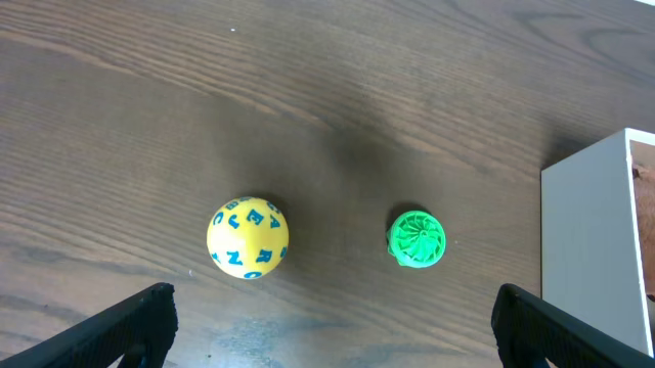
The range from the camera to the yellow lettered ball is 0.249 metres.
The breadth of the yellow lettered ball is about 0.062 metres.
